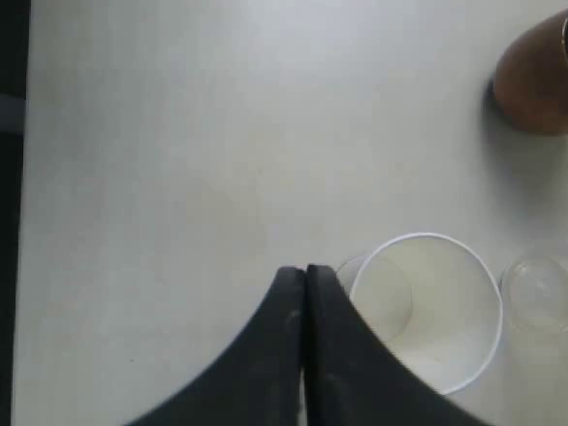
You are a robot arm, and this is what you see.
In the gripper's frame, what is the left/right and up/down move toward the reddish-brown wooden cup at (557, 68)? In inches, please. right 5.8 inches, up 1.2 inches
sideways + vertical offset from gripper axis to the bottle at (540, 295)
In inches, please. right 6.2 inches, down 4.7 inches
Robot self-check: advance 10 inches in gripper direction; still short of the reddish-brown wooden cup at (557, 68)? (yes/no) no
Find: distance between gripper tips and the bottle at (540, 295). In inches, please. approx. 10.3 inches
